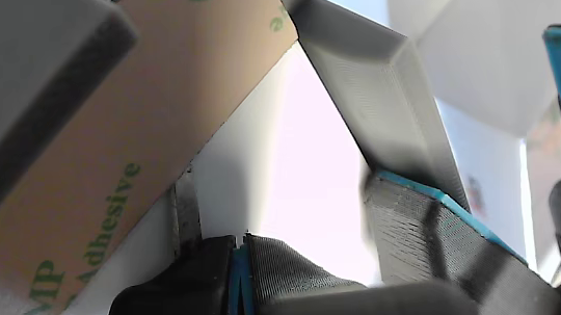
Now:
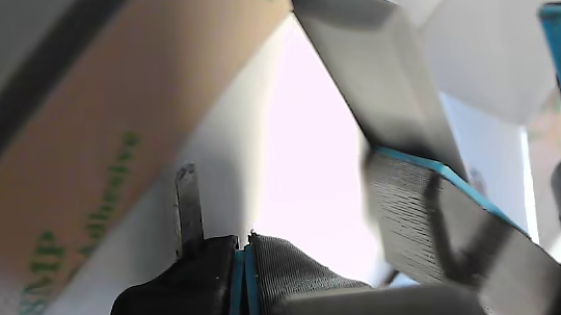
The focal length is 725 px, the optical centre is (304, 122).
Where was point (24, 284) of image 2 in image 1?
[23, 310]
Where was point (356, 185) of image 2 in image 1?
[356, 207]
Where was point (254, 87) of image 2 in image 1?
[257, 116]
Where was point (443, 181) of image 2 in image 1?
[442, 209]
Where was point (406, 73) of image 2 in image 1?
[410, 104]
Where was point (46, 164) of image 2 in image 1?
[49, 196]
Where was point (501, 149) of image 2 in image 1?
[498, 159]
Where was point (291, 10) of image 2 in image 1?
[296, 39]
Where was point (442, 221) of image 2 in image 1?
[440, 249]
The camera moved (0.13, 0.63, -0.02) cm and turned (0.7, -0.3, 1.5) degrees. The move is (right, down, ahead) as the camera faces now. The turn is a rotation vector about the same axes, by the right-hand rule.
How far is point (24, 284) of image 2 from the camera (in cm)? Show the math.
Match in image 1: (23, 310)
Lens distortion: too large to triangulate
Depth by eye ~ 9.6 cm
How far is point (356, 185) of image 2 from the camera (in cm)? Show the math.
Match in image 1: (356, 207)
Lens distortion: small
Without the rotation = (356, 207) rotated by (-0.7, 0.3, -1.5) degrees = (362, 215)
Parallax in y = 215 - 185 = 30 px
Pixels from centre = 215 - 122 = 93 px
Depth = (focal length * move down - pixels from centre * move ahead) / parallax = (725 * 0.63 - 93 * (-0.02)) / 30 = (456.75 - (-1.86)) / 30 = 458.61 / 30 = 15.3 cm
